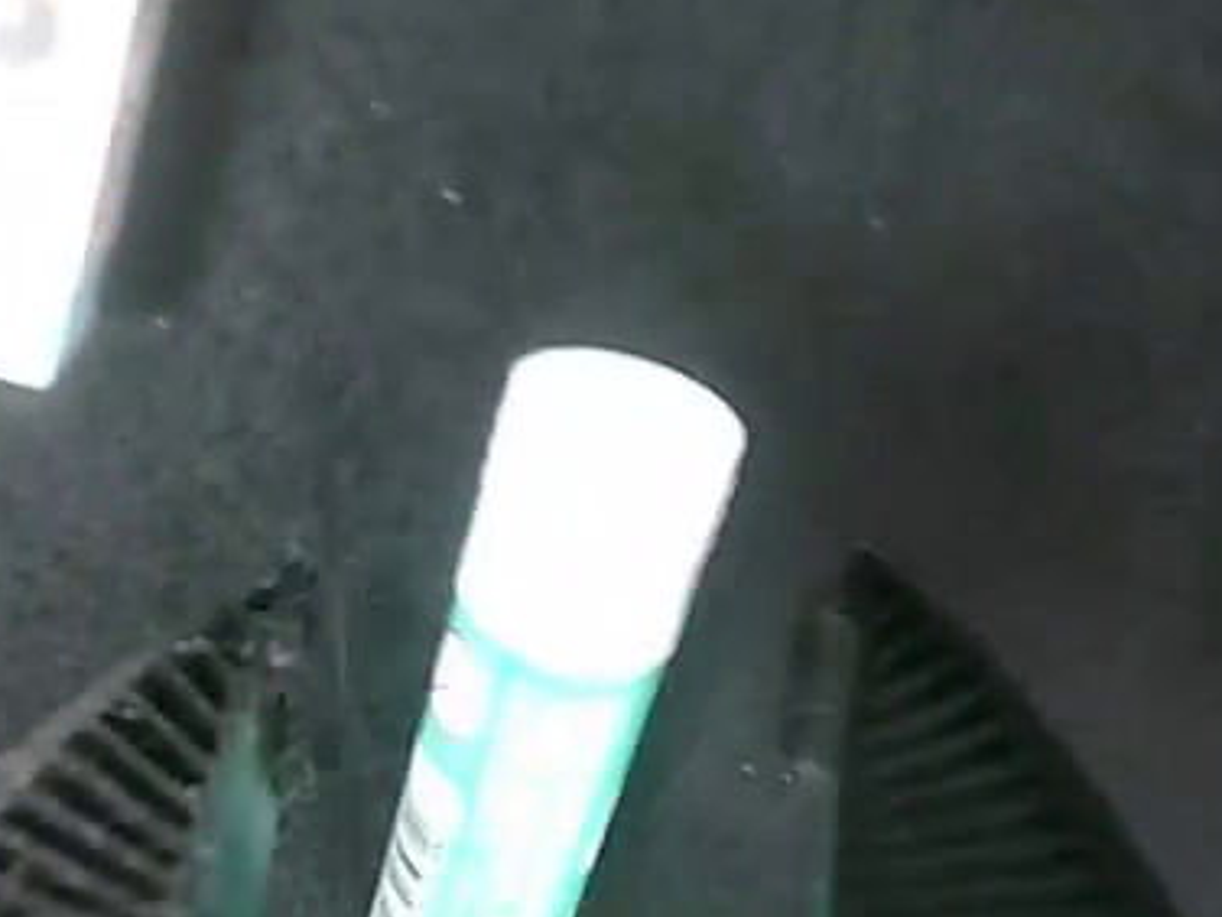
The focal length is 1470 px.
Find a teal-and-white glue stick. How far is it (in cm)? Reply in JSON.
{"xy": [615, 456], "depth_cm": 12.1}
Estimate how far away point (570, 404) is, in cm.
12.2
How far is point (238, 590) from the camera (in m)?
0.141
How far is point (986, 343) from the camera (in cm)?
12.8
